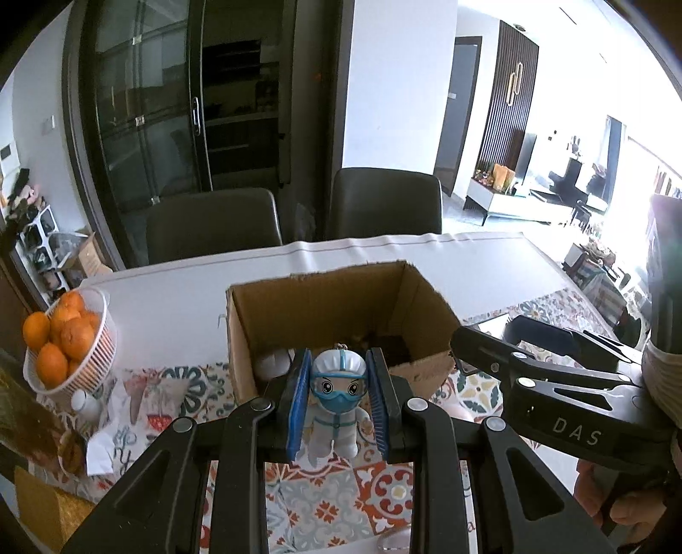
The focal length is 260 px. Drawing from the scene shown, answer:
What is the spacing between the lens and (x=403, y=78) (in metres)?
1.00

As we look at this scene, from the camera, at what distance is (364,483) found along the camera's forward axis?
10.32 inches

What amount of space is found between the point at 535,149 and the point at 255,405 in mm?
3612

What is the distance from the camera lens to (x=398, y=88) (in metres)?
1.04

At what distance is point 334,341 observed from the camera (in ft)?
1.32

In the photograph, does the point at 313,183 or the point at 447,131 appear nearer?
the point at 313,183

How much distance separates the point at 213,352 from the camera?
0.39 meters

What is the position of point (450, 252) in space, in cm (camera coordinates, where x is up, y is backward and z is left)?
(9.9, -64.0, -29.6)

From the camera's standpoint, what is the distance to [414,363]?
22.2 cm

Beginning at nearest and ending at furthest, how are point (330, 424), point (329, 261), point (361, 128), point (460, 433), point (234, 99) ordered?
1. point (460, 433)
2. point (330, 424)
3. point (329, 261)
4. point (361, 128)
5. point (234, 99)

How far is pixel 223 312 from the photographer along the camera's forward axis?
0.45m

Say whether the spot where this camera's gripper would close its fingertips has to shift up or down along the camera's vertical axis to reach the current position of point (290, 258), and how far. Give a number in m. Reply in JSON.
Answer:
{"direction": "up", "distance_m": 0.104}

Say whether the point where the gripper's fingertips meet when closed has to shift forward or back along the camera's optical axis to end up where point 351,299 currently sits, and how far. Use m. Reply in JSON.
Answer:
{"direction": "forward", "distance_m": 0.220}

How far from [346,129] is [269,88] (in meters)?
2.14

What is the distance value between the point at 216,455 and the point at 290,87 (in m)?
1.60

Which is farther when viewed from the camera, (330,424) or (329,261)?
(329,261)

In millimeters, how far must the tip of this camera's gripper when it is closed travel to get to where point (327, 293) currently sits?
203

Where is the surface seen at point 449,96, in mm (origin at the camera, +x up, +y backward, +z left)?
(2653, -2618, -1532)

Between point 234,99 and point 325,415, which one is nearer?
point 325,415

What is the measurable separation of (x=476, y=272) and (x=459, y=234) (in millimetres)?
176

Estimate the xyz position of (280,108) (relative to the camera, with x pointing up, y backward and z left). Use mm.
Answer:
(1030, -1205, 326)

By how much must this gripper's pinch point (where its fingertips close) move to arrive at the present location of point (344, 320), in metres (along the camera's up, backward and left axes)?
(-0.009, -0.246, -0.010)

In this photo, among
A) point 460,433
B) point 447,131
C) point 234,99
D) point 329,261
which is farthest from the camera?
point 447,131

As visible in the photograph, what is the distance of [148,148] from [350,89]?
111.8cm

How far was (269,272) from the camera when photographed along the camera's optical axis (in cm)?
53.8

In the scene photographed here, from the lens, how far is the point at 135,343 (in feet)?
1.23

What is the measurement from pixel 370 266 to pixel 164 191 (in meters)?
1.47
